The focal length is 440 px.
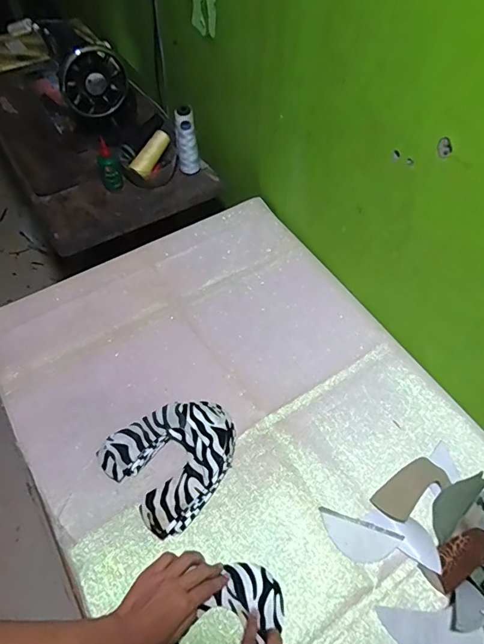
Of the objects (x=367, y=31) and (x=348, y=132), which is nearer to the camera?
(x=367, y=31)

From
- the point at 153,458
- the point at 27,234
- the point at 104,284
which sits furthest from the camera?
the point at 27,234

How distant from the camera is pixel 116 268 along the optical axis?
0.854m

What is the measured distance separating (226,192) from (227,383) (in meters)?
0.500

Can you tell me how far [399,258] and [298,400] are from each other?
10.78 inches

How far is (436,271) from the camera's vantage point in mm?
629

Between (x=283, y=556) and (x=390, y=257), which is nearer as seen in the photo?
(x=283, y=556)

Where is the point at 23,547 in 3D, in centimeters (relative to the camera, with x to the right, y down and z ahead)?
(-64.2, 66.2, 129.0)

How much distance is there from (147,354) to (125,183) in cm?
45.4

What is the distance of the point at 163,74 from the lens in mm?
1102

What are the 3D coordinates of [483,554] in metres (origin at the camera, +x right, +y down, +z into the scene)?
(0.296, 0.285, 0.539)

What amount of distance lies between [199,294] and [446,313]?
41.9cm

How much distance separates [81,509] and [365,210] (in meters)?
0.619

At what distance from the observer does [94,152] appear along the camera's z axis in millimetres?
1003

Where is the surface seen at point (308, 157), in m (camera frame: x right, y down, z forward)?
(0.117, -0.288, 0.768)

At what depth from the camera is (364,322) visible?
78.5cm

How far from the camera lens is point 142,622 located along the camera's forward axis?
1.581ft

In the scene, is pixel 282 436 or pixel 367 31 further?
pixel 282 436

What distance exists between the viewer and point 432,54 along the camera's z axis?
0.489 metres

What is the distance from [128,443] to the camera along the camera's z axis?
0.631 meters

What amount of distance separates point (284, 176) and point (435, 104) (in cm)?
39.8

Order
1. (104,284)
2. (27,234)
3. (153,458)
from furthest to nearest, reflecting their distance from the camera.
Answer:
(27,234) → (104,284) → (153,458)

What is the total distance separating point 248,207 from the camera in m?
0.937
